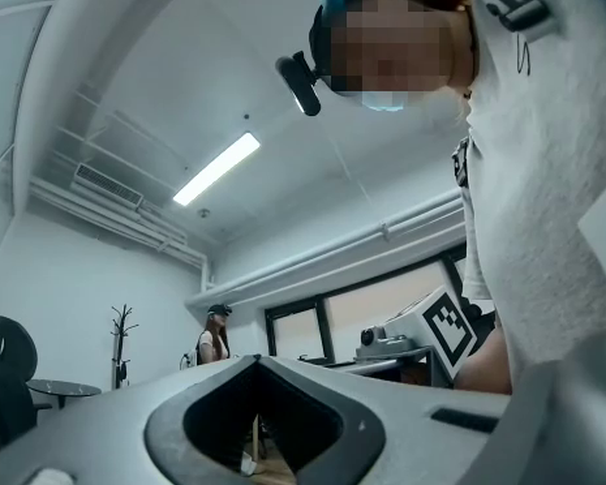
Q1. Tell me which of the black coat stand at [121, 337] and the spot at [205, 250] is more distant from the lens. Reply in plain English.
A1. The spot at [205, 250], it's more distant.

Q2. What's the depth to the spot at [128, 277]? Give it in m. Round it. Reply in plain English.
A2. Close to 2.1 m.

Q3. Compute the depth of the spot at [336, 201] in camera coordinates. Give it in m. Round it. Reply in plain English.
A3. It's roughly 3.0 m from the lens.

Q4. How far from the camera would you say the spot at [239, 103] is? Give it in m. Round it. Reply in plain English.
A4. 1.9 m from the camera.

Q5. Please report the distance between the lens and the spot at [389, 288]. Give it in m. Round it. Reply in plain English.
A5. 2.5 m or so.

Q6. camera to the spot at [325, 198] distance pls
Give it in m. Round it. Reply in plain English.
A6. That's 3.1 m.

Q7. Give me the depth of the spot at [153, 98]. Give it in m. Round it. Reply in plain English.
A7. The depth is 1.5 m.

